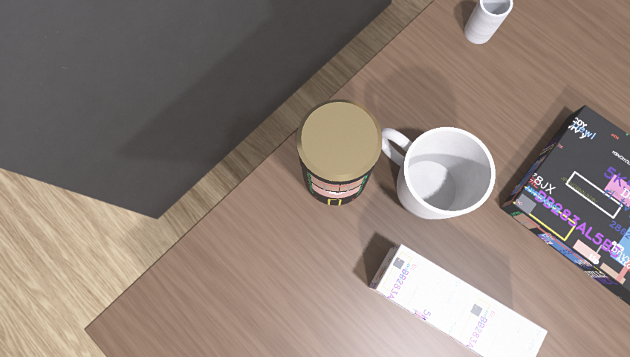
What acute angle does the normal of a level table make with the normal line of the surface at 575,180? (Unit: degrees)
0°.

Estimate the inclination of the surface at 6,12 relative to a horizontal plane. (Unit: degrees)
90°.

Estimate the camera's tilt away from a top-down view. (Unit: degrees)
13°.

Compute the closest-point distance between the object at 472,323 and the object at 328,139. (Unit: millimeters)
60mm.

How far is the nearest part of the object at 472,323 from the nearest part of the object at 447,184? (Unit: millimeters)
35mm.

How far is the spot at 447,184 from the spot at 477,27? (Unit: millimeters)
169mm.

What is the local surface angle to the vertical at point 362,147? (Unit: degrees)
90°.

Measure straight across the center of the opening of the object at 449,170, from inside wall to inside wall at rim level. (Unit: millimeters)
70mm.

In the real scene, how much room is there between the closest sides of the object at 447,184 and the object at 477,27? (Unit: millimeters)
137mm.

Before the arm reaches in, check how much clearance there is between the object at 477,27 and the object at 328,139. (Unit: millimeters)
180mm.

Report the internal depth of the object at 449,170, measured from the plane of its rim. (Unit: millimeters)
76mm.

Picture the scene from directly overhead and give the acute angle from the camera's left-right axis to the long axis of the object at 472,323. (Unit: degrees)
31°.

